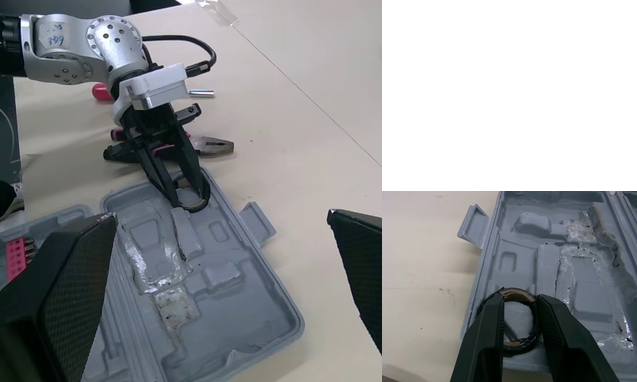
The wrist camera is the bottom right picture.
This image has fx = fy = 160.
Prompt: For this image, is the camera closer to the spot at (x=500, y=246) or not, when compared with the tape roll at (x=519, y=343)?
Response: No.

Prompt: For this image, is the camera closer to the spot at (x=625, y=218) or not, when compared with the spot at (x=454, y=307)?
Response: No.

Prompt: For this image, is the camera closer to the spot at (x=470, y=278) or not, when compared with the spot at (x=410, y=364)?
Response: No.

